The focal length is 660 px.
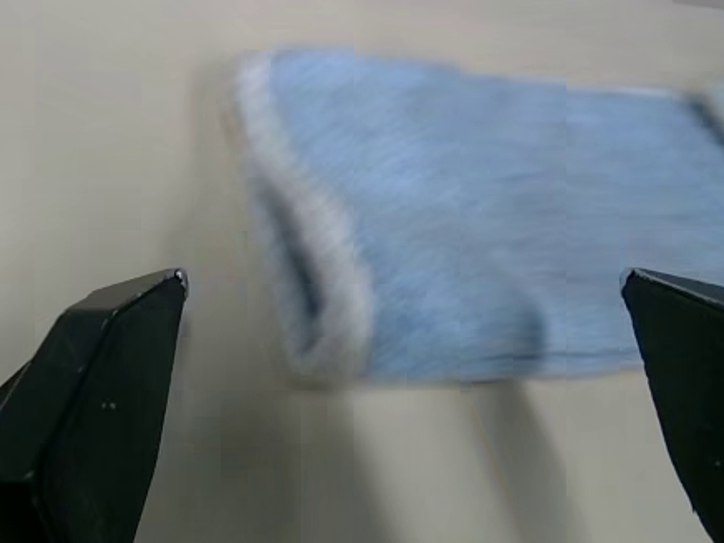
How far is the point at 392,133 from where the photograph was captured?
0.185 metres

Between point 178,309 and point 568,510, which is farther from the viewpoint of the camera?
point 568,510

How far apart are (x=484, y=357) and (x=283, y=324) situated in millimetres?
47

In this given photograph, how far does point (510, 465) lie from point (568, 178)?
0.335 ft

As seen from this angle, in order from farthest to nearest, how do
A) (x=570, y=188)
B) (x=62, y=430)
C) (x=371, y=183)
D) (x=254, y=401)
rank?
1. (x=570, y=188)
2. (x=371, y=183)
3. (x=254, y=401)
4. (x=62, y=430)

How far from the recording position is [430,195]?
175 mm

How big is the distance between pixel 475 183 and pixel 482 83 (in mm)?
53

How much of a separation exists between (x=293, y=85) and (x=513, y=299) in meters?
0.084

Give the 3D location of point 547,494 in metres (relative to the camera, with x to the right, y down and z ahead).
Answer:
(0.040, 0.048, 0.142)

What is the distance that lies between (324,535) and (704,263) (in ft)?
0.507

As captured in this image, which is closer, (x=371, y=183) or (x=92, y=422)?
(x=92, y=422)

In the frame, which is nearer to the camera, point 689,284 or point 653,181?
point 689,284

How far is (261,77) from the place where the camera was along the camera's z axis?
0.179 meters

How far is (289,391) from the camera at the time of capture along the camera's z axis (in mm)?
135

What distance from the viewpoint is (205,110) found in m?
0.176

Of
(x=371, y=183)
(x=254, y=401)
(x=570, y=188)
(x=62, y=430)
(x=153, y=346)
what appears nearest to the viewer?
(x=62, y=430)

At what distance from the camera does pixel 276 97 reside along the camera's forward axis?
6.94 inches

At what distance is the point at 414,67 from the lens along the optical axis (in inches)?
8.16

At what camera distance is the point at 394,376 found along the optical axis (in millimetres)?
144

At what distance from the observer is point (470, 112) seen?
0.680 ft

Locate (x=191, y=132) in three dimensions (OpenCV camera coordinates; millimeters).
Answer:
(-44, -36, 169)

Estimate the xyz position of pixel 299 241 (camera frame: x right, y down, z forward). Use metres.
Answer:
(-0.014, -0.007, 0.149)

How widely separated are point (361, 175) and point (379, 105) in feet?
0.101
